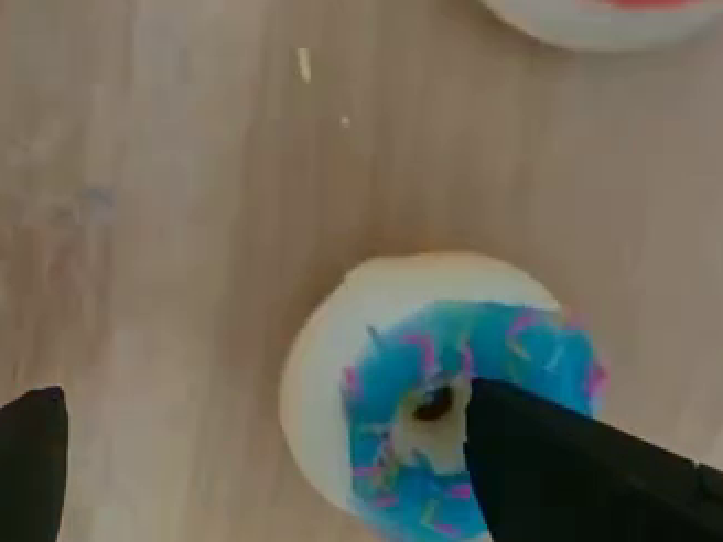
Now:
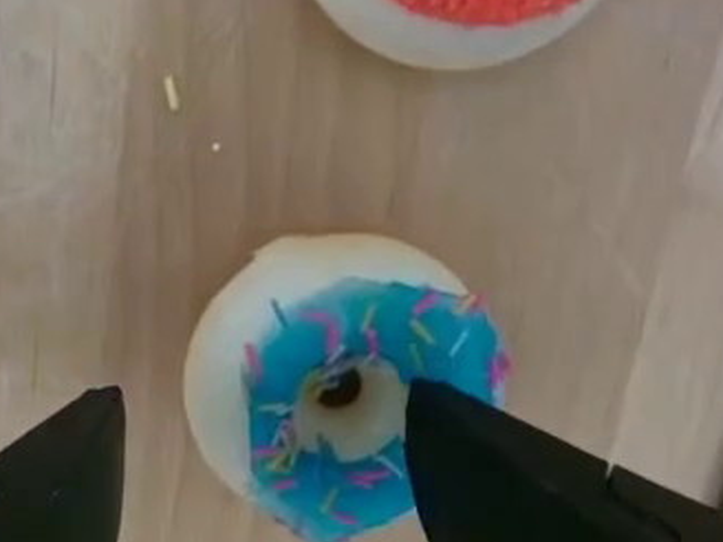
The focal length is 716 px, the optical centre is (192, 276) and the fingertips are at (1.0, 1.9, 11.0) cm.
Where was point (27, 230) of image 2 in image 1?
[153, 192]
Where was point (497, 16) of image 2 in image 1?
out of view
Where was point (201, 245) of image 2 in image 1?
[323, 224]
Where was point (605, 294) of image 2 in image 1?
[718, 299]
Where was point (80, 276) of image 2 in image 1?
[202, 241]
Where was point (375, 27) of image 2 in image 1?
[526, 4]
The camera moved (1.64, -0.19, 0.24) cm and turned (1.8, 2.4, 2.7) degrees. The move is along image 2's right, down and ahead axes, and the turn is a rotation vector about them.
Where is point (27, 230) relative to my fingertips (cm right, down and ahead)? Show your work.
Same point in image 1: (153, 192)
Lens distortion: small
With the camera's turn undone = (153, 192) rotated by (-1.8, -2.4, -2.7) degrees = (120, 217)
Parallax in x = 120 - 27 = 93 px
Pixels from centre = 120 - 192 = -72 px
Depth = (focal length * move right - pixels from centre * move ahead) / parallax = (716 * 1.64 - (-72) * 0.24) / 93 = (1174.24 - (-17.28)) / 93 = 1191.52 / 93 = 12.8 cm
Right of the camera = (x - centre x) * depth / focal length = (27 - 192) * 12.8 / 716 = -2.9 cm
Down from the camera = (y - centre y) * depth / focal length = (230 - 276) * 12.8 / 716 = -0.8 cm
Offset = (right, down, depth) - fingertips = (-2.9, -0.8, 12.8) - (1.0, 1.9, 11.0) = (-3.9, -2.7, 1.8) cm
Between the fingers? no
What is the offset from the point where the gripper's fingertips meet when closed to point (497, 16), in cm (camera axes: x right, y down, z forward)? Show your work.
Same point in image 1: out of view, so can't triangulate
Depth by eye ~ 10.6 cm
Right of the camera = (x - centre x) * depth / focal length = (497 - 192) * 10.6 / 716 = 4.5 cm
Down from the camera = (y - centre y) * depth / focal length = (16 - 276) * 10.6 / 716 = -3.8 cm
Offset = (right, down, depth) - fingertips = (4.5, -3.8, 10.6) - (1.0, 1.9, 11.0) = (3.5, -5.7, -0.4) cm
Between the fingers? no
